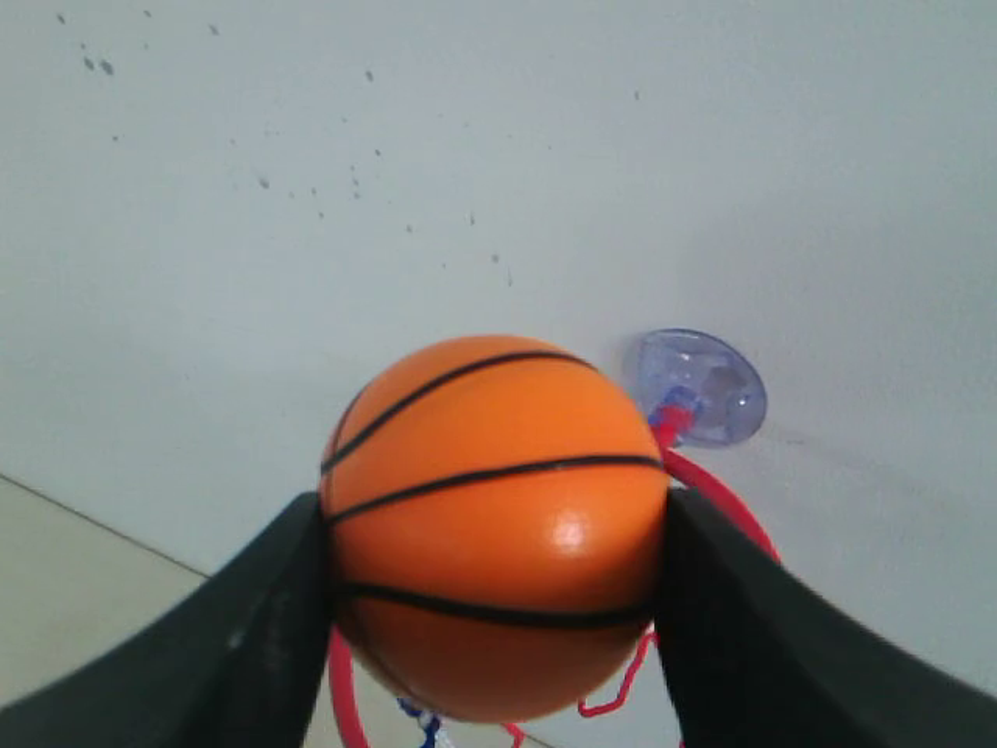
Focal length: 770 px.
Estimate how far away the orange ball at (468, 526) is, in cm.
10.8
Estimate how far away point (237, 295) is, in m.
0.31
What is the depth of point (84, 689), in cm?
7.1
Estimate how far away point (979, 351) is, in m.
0.18
